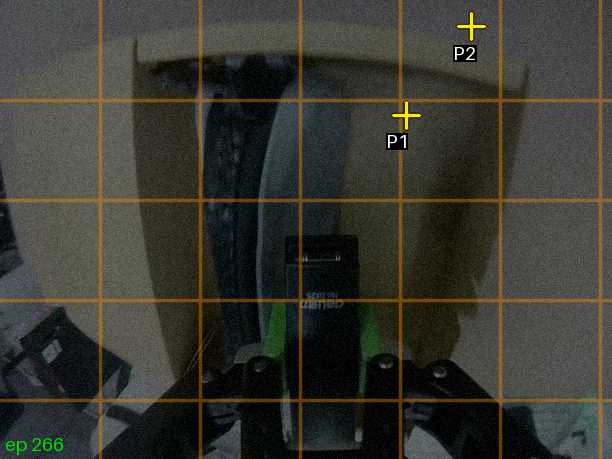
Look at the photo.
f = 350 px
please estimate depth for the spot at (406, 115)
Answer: around 210 mm
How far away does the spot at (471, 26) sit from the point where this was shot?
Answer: around 176 mm
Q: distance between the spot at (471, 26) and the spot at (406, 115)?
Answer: around 78 mm
